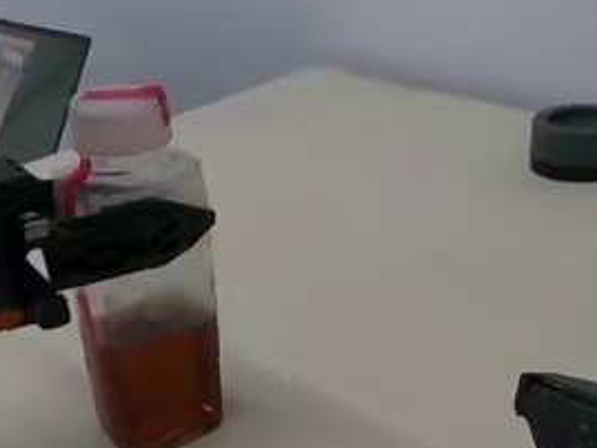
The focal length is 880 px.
Q1. Could you estimate how far the bottle at (149, 291) is from the camera? Use inches. Leave out the unit.
A1. 13.9

Q2. how far away is the drink at (154, 384) from the camera in this shot
Use inches. Leave out the unit.
A2. 14.5

Q3. how far away is pixel (400, 87) from the camera in this shot
Use inches. Leave out the unit.
A3. 34.6

Q4. which one is more distant pixel (129, 415) or pixel (294, 362)
A4. pixel (294, 362)

Q5. What is the distance between the camera and pixel (41, 431)? Use inches. Leave out the unit.
A5. 15.8

